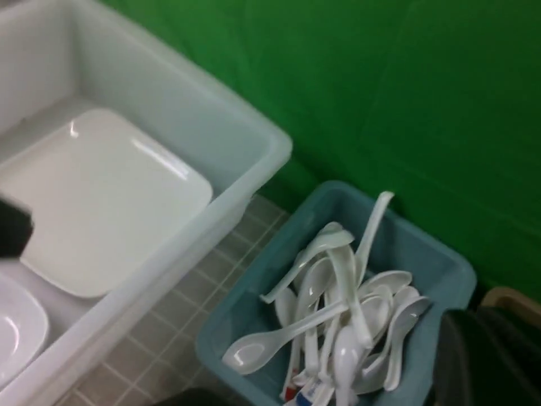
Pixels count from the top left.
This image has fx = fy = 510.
Which is nearer in depth, the point at <22, 134> or the point at <208, 376>?
Answer: point at <208, 376>
Report the point-to-point distance between the point at <360, 182> and the point at <501, 117>. Give it in centimetres. Round it. Leave out the unit.
Answer: 20
What's the distance from my viewpoint to the point at <382, 69>? Give it in centimetres. Round it. Leave out the unit.
Answer: 53
How far from the point at <22, 134> is the point at <391, 95>? Give it in centimetres. Round it. Leave out the unit.
Answer: 51
distance from camera to the point at <62, 297>? Give it in centimetres. Round it. Leave out the unit.
Answer: 60
If I'm looking through this camera, how far away is the point at <360, 182>? Give it in centimetres. Round it. Leave out the unit.
Answer: 64
Between the point at <208, 376> and the point at <382, 69>, how far is it? Give it in centimetres. Round it. Leave out the unit.
Answer: 38
Range to the point at <391, 95>? Give it in centimetres. Round it. Leave out the unit.
Answer: 54
